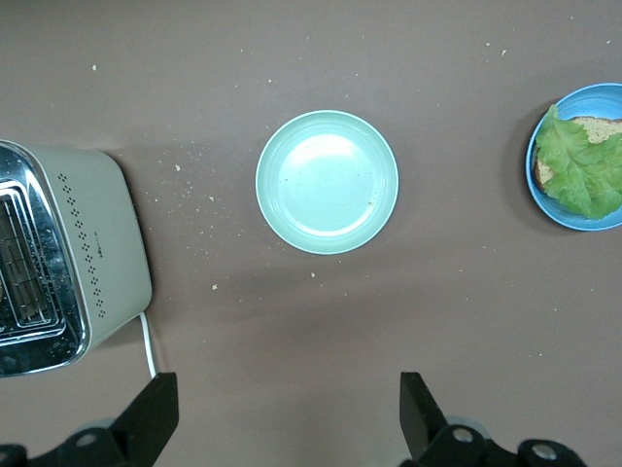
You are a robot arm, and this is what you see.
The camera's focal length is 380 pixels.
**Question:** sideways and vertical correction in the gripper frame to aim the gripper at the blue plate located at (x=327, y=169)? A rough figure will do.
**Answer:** Right: 28 mm / up: 126 mm.

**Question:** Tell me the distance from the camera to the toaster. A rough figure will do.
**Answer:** 395 mm.

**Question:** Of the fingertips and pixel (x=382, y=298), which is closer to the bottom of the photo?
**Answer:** The fingertips.

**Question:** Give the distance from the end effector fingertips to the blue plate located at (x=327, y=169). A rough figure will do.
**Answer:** 406 mm.

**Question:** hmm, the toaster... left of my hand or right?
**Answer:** Left.

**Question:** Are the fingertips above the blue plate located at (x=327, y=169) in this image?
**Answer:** No.

